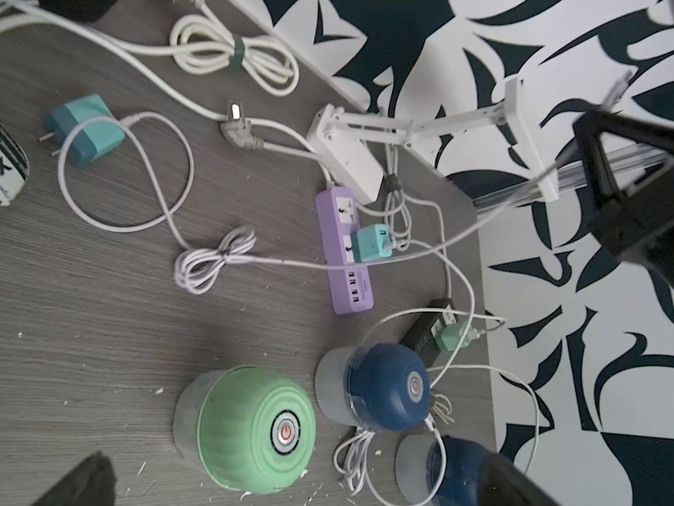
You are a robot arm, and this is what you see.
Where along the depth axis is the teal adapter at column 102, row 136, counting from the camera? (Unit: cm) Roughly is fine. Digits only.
31
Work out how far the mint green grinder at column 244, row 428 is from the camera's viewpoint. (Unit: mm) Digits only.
259
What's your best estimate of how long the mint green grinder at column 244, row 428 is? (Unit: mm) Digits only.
120
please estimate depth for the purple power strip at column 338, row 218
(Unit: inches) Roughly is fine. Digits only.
19
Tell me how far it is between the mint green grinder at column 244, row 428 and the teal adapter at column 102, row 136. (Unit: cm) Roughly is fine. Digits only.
24
